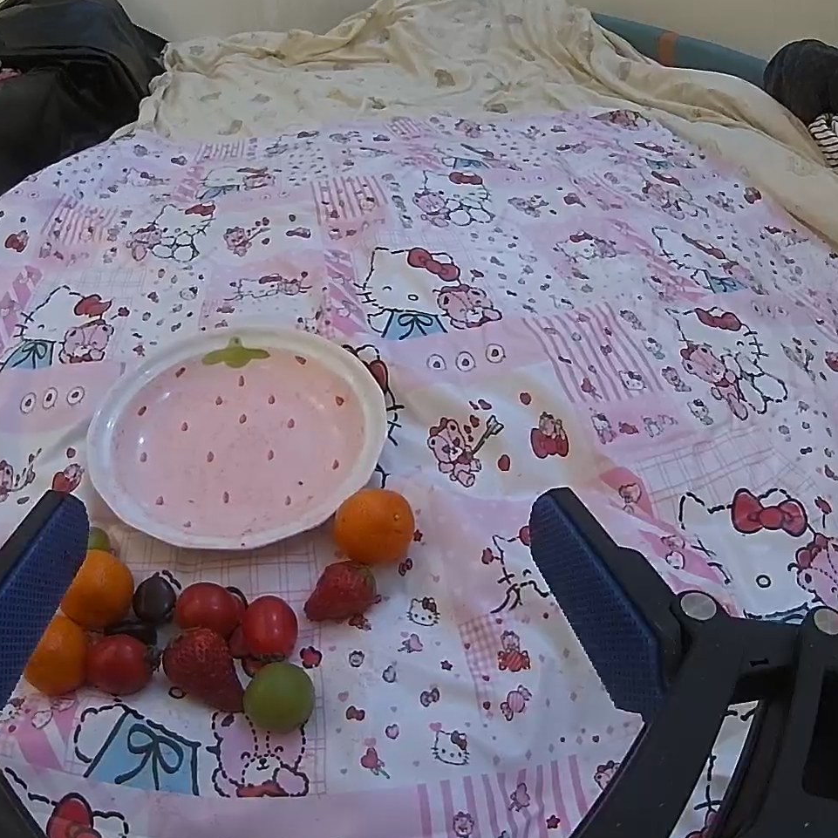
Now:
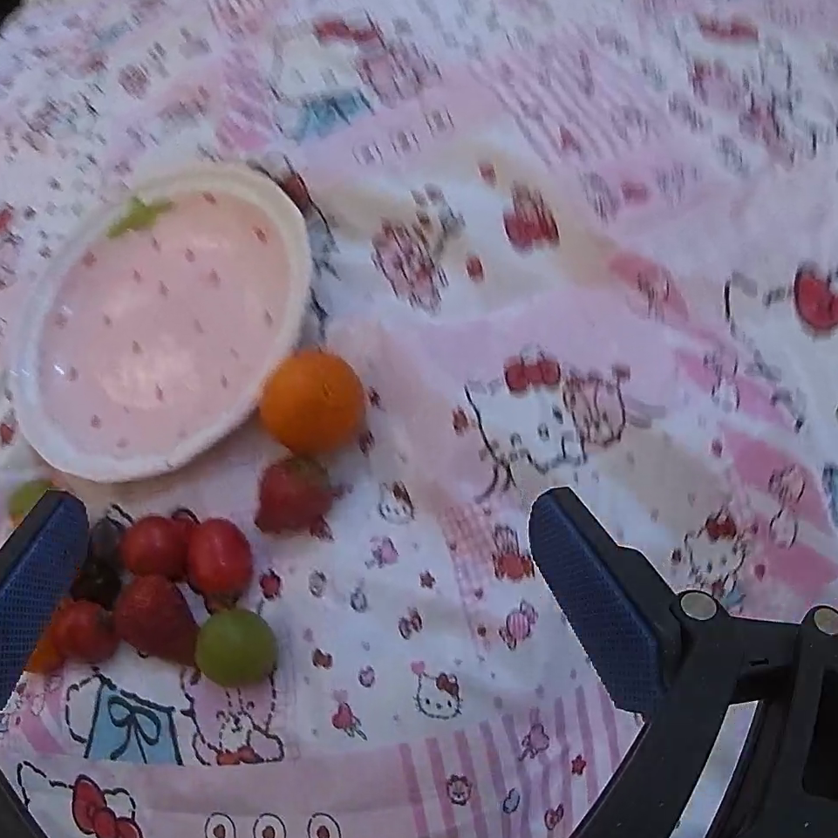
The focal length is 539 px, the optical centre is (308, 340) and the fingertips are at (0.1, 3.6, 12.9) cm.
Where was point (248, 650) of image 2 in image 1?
[294, 701]
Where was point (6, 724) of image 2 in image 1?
out of view
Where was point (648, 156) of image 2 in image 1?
[641, 405]
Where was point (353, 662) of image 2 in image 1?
[382, 718]
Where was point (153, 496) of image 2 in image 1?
[207, 571]
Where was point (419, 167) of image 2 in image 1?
[475, 382]
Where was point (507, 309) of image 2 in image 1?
[522, 496]
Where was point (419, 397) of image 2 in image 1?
[457, 537]
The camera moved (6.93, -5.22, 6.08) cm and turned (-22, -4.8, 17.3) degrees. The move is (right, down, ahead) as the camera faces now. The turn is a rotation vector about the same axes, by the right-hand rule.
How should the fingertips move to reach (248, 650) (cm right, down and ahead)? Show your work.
Same point in image 1: (294, 701)
Lens distortion: too large to triangulate
Depth by eye: about 17.3 cm
Right of the camera: about -2.2 cm
Down from the camera: about 11.4 cm
From the fingertips = (right, down, depth) - fingertips = (-2.2, 11.4, 17.3) - (0.1, 3.6, 12.9) = (-2.3, 7.8, 4.4) cm
Between the fingers? no
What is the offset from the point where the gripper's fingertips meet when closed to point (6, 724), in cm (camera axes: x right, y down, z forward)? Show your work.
Same point in image 1: out of view, so can't triangulate
Depth by eye: about 18.4 cm
Right of the camera: about -15.0 cm
Down from the camera: about 19.0 cm
From the fingertips = (right, down, depth) - fingertips = (-15.0, 19.0, 18.4) - (0.1, 3.6, 12.9) = (-15.1, 15.4, 5.5) cm
Between the fingers? no
